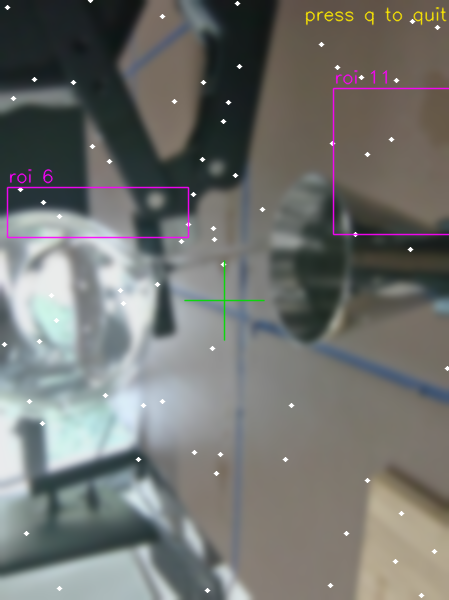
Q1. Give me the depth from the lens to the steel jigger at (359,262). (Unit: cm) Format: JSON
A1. {"answer_cm": 16.2}

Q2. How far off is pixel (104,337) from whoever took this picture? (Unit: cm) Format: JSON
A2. {"answer_cm": 16.9}

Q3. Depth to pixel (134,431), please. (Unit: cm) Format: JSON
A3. {"answer_cm": 102.7}

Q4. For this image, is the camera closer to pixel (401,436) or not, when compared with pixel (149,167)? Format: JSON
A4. {"answer": false}

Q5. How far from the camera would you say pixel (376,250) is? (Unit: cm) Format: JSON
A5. {"answer_cm": 16.6}

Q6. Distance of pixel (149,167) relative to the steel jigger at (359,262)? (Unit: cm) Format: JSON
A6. {"answer_cm": 8.4}

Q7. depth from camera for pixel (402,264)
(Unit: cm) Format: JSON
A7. {"answer_cm": 17.5}

